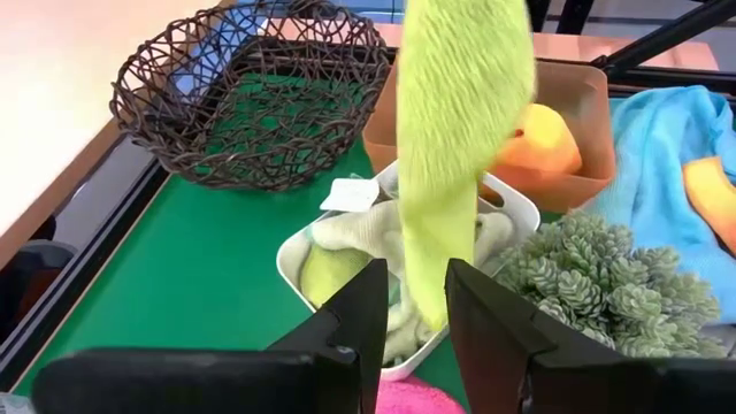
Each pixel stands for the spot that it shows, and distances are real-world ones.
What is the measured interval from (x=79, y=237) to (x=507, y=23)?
19.36 inches

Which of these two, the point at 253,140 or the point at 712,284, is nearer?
the point at 712,284

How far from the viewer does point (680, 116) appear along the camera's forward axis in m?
0.409

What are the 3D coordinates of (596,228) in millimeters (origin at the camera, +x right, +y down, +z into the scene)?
(150, 11, 246)

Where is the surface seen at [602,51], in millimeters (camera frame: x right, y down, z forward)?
(330, -229, 527)

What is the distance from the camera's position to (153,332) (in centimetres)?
35.5

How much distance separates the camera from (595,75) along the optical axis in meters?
0.437

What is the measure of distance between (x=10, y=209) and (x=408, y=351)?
19.48 inches

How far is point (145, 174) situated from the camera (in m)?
0.462

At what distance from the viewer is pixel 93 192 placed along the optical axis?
0.465 metres

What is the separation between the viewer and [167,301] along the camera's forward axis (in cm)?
37.3

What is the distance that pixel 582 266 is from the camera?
23.0 centimetres

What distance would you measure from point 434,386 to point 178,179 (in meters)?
0.386

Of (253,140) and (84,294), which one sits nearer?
(84,294)

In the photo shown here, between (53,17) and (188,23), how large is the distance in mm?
448

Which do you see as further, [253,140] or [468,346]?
[253,140]

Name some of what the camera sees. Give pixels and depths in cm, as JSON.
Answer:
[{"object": "white rectangular tray", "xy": [301, 267], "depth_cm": 30.7}]

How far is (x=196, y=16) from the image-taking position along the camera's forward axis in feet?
1.632
